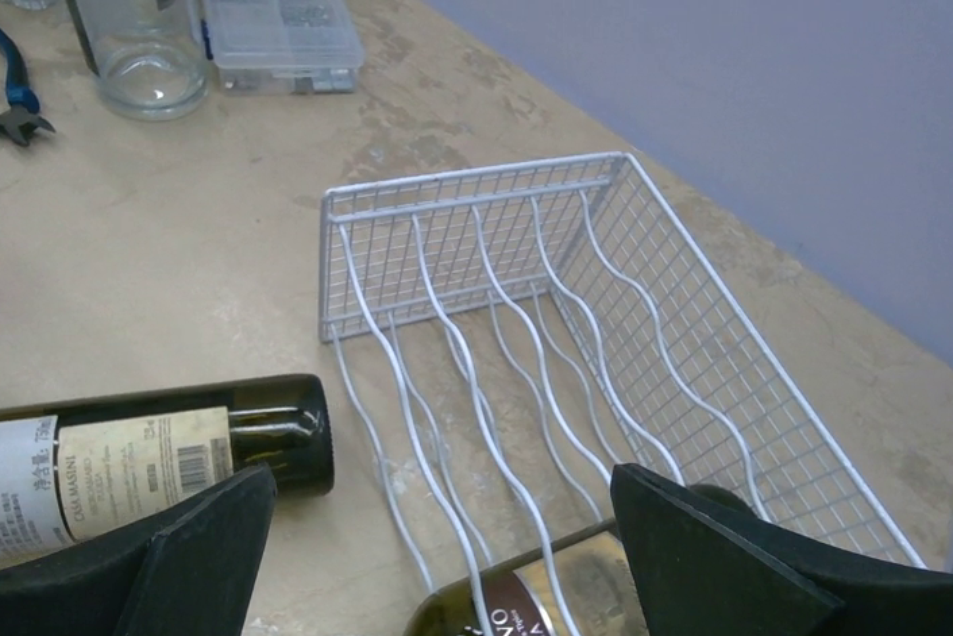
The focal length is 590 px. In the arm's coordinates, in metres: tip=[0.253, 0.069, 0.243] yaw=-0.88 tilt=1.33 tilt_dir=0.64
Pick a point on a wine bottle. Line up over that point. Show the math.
Wine bottle: pixel (6, 482)
Going straight down, the gripper lands at: (362, 617)
Error right in the image ≈ -0.174 m
Error up in the image ≈ 0.042 m
Image right, in the arm's axes = (cos(yaw), sin(yaw)) = (cos(-0.88), sin(-0.88)) = (0.637, -0.771)
Image up, in the arm's axes = (-sin(yaw), cos(yaw)) = (0.771, 0.637)
Move = error right × image right + error up × image up = -0.174 × (0.637, -0.771) + 0.042 × (0.771, 0.637) = (-0.078, 0.161) m
New position = tip + move = (0.253, 0.069) + (-0.078, 0.161) = (0.175, 0.230) m
Distance to move = √((-0.078)² + 0.161²) = 0.179 m
Lined up before the move (within 0.02 m)? 0.179 ≥ 0.02, so no
